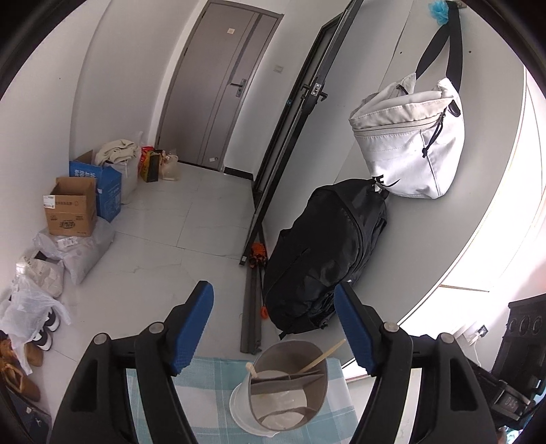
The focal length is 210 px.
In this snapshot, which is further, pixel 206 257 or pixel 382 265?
pixel 206 257

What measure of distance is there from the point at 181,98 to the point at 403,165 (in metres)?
2.303

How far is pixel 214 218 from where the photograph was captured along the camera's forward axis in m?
1.484

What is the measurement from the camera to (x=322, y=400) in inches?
8.45

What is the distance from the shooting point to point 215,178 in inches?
82.75

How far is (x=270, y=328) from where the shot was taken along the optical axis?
0.883 m

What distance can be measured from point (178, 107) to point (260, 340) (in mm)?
2292

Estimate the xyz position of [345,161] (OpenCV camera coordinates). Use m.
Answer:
(0.263, -0.259, 0.692)

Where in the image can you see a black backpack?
(324, 253)

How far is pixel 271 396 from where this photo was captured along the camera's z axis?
23.9cm

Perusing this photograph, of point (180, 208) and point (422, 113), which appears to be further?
point (180, 208)

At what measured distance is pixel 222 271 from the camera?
43.31 inches

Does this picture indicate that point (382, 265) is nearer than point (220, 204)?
Yes

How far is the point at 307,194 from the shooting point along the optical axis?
962 mm

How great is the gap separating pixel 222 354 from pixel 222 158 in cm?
207.6

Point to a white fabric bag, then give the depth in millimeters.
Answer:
(406, 137), 255 millimeters

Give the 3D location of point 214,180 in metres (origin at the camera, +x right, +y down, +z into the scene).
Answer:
(-0.597, -0.547, 2.058)

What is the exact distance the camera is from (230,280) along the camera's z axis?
1.065 metres

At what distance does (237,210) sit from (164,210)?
0.606m

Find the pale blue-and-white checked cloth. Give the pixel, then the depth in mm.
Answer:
[212,383], 287 mm
